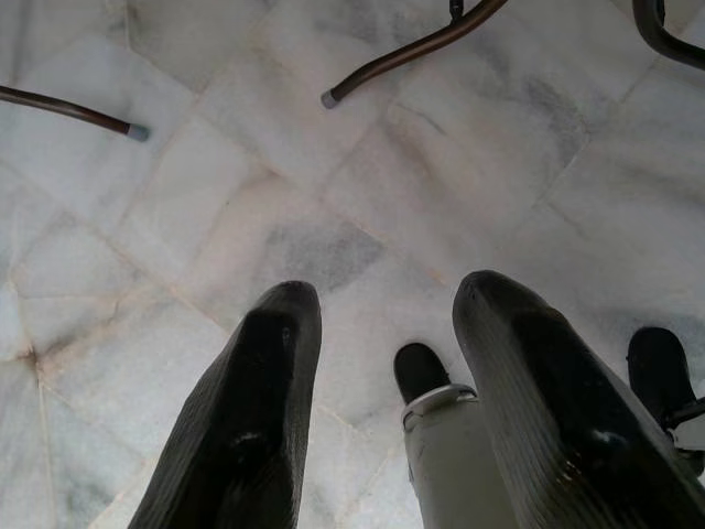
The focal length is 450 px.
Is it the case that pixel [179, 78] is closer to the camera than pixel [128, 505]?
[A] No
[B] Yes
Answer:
[A]
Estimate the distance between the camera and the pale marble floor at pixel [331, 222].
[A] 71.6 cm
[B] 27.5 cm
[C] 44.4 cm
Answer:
[A]
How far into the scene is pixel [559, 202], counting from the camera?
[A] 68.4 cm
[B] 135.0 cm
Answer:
[A]
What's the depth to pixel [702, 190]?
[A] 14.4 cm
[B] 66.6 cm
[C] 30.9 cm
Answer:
[B]
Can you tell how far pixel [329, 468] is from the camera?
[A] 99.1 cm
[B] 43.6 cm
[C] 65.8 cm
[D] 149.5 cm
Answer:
[C]
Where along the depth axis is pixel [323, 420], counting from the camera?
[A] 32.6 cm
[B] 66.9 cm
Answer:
[B]
